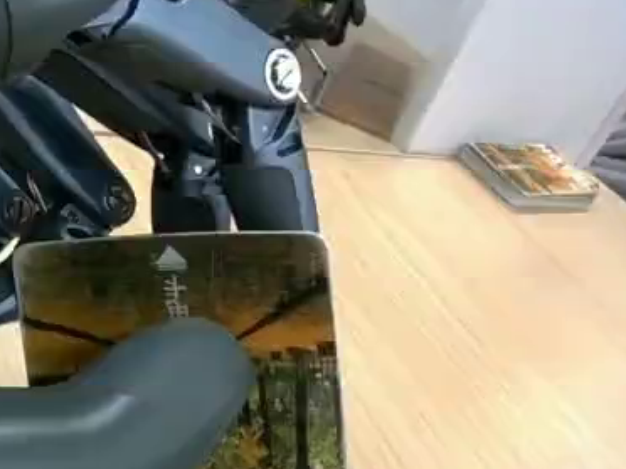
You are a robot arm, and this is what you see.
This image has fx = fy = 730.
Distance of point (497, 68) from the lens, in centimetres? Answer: 47 centimetres.
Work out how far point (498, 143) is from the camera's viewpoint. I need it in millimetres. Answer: 512 millimetres.
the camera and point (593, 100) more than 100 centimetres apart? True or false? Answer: False.
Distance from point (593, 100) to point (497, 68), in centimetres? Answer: 11 centimetres.
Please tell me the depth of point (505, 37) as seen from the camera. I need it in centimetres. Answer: 45 centimetres.
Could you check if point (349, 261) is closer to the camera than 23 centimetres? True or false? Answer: False.
